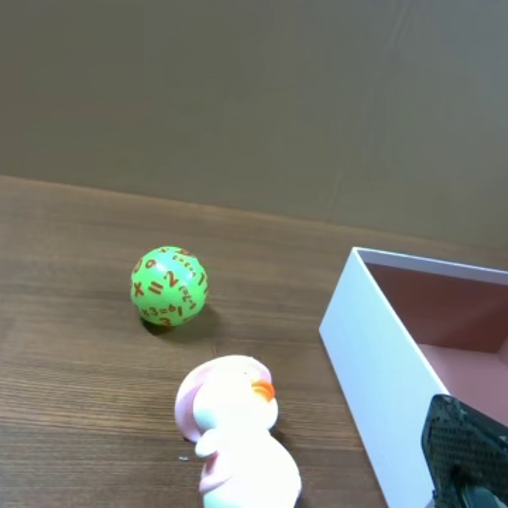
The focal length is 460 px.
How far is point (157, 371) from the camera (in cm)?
33.9
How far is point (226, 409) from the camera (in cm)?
26.8
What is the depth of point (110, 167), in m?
0.584
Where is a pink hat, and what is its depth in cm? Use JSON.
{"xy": [191, 388], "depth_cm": 28.5}
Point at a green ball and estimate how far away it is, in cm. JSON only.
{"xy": [168, 287], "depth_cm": 35.2}
